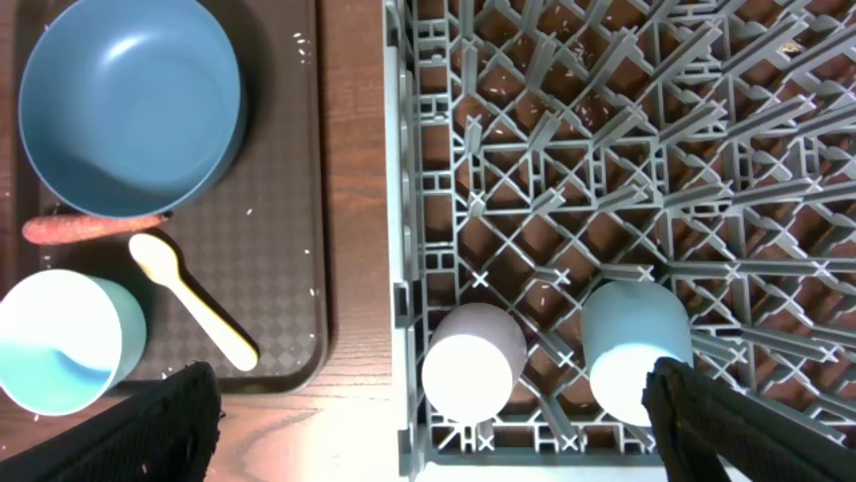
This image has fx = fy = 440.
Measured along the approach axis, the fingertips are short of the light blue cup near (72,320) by 25.7 centimeters.
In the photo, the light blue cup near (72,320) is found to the left of the gripper.
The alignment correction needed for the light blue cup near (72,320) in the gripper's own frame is 32.7 centimeters to the left and 16.3 centimeters down.
